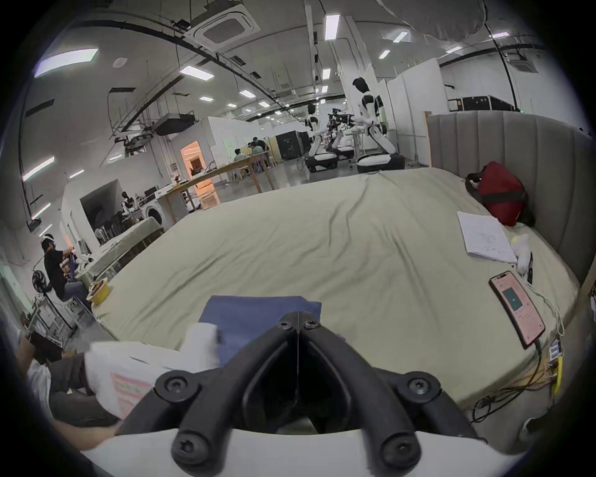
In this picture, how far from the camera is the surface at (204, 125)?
5.53 m
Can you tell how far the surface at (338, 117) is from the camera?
2.00 m
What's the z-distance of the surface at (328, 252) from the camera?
0.42 m
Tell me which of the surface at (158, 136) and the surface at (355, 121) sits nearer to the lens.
The surface at (355, 121)
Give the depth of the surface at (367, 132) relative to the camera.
2.09 m
